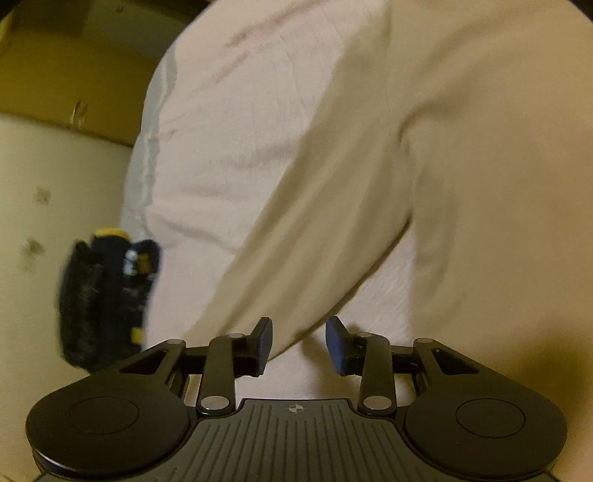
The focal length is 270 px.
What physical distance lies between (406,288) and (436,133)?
0.103 metres

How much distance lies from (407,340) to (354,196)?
104mm

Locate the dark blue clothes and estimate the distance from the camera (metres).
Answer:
(108, 296), 0.407 metres

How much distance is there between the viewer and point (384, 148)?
17.5 cm

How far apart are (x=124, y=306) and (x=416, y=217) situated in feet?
1.522

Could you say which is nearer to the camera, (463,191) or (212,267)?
(463,191)

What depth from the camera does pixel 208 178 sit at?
35.6cm

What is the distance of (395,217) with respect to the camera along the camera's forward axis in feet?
0.548

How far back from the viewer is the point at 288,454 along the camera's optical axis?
0.045 meters

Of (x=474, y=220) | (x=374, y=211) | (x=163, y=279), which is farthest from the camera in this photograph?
(x=163, y=279)

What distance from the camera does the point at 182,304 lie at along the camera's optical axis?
0.369 metres

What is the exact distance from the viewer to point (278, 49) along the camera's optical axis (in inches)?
11.25

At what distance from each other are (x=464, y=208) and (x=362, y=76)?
0.478ft

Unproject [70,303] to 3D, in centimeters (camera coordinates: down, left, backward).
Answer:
(6.6, 36.0, -35.2)

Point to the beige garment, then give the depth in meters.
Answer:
(370,185), 0.181 meters

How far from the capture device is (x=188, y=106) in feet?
1.505

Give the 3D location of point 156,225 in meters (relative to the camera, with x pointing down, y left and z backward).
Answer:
(-0.070, 0.244, -0.473)

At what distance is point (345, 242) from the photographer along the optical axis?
19.0 cm
